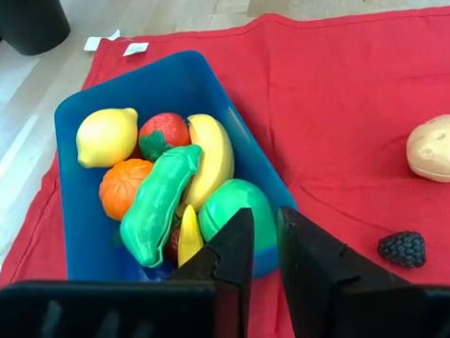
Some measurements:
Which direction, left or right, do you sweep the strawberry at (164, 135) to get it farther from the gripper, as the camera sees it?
left
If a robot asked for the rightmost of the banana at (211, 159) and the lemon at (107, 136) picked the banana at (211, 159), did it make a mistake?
no
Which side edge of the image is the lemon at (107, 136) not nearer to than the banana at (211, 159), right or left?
right
